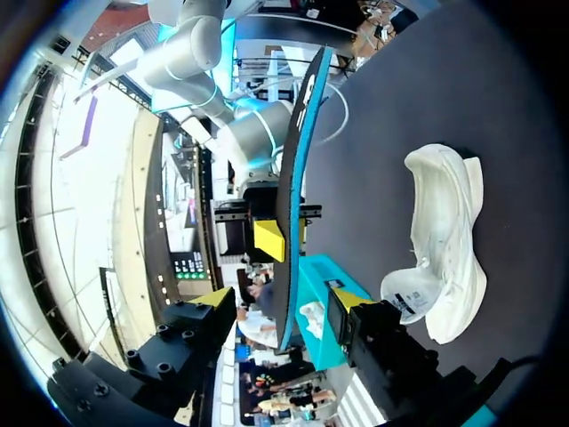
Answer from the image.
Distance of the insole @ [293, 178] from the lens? approx. 4.1 in
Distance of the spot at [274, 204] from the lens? approx. 9.0 in
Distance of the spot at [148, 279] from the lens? approx. 177.3 in
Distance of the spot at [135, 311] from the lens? approx. 141.9 in
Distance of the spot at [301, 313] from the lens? approx. 29.0 in
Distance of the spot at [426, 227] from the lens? approx. 7.5 in
